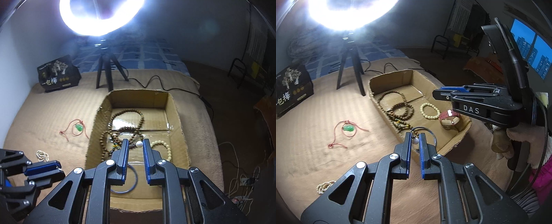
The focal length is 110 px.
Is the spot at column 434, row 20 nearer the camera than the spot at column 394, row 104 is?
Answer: no
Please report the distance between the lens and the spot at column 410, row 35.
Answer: 1518 mm
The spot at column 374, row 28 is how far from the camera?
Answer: 1133 mm
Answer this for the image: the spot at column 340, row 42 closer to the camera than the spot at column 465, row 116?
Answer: no
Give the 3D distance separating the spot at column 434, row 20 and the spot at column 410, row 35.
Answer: 571 mm
